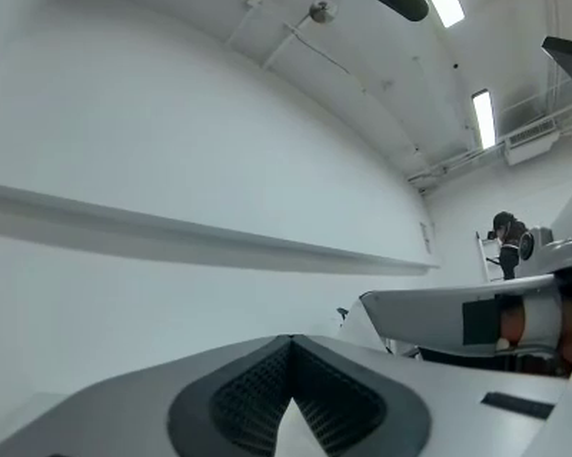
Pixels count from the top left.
* **camera-to-point <365, 83> distance:** 6.8ft
* **true distance point <365, 83> to point <408, 229>:** 6.5ft
* **point <408, 229> distance to camera:** 9.1ft
* **distant one of point <349, 64>, point <479, 246>:** Point <479, 246>
* **camera range gap point <403, 269> over point <189, 274>:** 5.5ft
* **point <434, 133> range from camera:** 9.1ft
